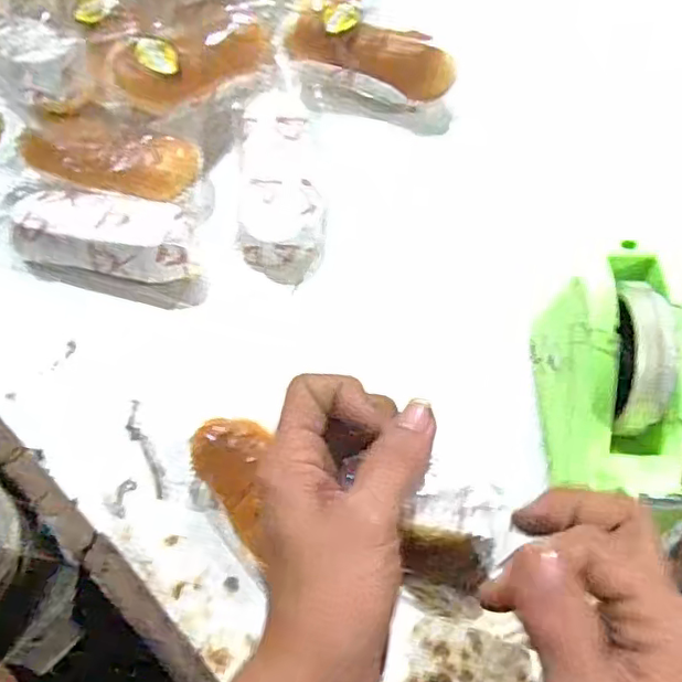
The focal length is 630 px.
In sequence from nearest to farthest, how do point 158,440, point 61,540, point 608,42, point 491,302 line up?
point 61,540 < point 158,440 < point 491,302 < point 608,42

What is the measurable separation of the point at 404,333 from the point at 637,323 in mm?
189

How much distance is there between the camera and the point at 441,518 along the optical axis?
24.4 cm

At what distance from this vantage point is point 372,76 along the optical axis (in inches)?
22.03

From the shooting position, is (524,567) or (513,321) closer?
(524,567)

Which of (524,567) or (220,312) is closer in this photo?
(524,567)

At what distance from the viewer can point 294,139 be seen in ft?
1.716

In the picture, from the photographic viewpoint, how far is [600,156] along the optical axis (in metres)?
0.568

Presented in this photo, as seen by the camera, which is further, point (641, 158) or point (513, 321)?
point (641, 158)

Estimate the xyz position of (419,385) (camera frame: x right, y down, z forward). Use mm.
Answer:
(62, 36, 491)

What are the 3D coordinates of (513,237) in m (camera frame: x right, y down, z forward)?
(0.144, -0.084, 0.535)

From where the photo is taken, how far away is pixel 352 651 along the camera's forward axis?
8.30 inches

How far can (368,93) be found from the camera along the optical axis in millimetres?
564

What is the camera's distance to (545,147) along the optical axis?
1.884 ft

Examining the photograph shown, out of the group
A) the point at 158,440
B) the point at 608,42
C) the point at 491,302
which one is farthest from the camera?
the point at 608,42

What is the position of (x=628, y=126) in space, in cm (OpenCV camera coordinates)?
(25.5, -18.8, 58.0)

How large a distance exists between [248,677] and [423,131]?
0.481 meters

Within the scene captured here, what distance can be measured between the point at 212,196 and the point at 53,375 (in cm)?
20.0

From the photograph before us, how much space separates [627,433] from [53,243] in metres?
0.429

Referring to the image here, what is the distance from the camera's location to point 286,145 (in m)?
0.521

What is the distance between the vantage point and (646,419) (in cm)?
36.1

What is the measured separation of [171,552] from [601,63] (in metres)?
0.567

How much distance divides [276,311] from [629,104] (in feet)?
1.220
